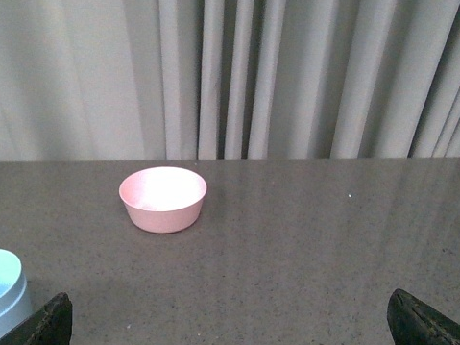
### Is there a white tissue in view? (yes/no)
no

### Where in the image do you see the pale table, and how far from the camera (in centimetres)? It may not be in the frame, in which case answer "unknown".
unknown

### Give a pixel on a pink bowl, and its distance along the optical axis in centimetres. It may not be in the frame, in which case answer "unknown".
(163, 198), 58 centimeters

